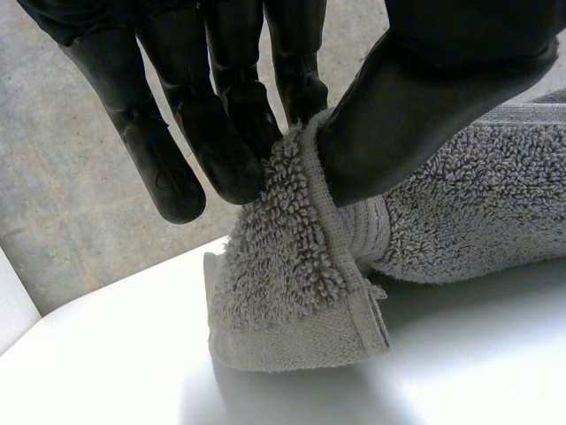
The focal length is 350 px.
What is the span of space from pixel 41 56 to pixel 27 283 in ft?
1.157

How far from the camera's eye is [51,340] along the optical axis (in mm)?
422

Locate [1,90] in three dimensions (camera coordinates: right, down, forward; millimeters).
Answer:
(-417, -184, 508)

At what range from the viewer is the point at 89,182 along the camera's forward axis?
55.2 centimetres

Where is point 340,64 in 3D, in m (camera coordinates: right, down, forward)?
(0.101, -0.272, 0.621)

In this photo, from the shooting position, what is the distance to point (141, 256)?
0.585 m

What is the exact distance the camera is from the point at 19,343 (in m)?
0.462

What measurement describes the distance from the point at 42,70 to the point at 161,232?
0.300 metres

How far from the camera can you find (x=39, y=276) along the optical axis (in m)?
0.554

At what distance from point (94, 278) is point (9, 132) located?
0.256 metres

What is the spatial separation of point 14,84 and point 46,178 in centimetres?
14.2

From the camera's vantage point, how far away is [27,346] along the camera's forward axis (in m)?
0.435

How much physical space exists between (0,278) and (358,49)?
2.252 feet

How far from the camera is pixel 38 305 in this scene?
0.557 meters

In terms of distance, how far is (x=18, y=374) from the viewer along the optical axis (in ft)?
1.183

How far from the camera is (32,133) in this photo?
525 mm

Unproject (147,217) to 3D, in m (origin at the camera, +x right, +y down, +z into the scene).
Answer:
(-0.229, 0.003, 0.580)

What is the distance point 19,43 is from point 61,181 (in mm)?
204
